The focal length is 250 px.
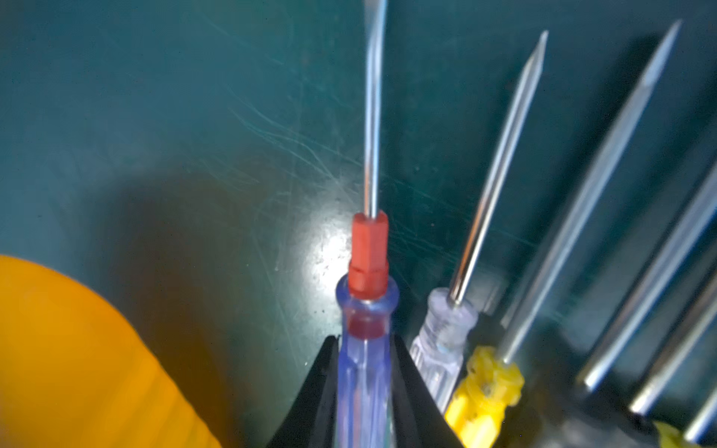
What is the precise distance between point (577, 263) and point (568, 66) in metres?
0.05

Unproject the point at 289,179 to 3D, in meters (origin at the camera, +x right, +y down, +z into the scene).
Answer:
(-0.023, -0.012, 0.086)

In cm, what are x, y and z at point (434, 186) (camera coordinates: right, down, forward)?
(2.4, -0.9, 7.6)

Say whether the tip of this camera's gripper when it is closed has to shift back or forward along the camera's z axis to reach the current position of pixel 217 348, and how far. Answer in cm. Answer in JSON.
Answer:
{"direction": "forward", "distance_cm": 2.8}

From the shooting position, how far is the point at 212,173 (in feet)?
0.30

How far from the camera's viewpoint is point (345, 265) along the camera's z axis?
92mm

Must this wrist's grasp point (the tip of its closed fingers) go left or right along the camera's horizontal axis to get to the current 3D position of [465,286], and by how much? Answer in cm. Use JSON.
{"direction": "right", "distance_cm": 3.4}

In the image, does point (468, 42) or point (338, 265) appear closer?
point (468, 42)

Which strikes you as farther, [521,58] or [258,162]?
[258,162]

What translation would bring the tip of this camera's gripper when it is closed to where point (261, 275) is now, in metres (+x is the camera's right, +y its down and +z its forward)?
(-0.039, -0.028, 0.007)

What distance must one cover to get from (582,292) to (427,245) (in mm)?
48

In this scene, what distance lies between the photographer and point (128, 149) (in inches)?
3.79

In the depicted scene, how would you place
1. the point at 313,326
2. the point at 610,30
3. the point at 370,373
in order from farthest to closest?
the point at 313,326 > the point at 370,373 > the point at 610,30

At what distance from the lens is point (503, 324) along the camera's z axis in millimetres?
86

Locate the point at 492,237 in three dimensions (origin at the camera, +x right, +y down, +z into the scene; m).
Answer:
(0.042, 0.006, 0.077)

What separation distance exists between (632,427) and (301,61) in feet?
0.45

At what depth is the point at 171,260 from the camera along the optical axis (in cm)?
11.0

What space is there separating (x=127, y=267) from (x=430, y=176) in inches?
5.58

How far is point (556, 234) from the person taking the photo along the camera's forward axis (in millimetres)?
73

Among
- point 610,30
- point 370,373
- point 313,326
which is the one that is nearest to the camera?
point 610,30

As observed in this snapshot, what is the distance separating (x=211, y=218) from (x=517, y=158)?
0.351 feet

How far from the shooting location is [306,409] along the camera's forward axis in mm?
63

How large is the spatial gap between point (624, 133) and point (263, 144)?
0.326 feet

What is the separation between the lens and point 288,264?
0.10 meters

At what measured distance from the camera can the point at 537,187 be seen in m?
0.07

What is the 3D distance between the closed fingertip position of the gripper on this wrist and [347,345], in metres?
0.02

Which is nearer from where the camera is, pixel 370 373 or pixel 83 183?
pixel 370 373
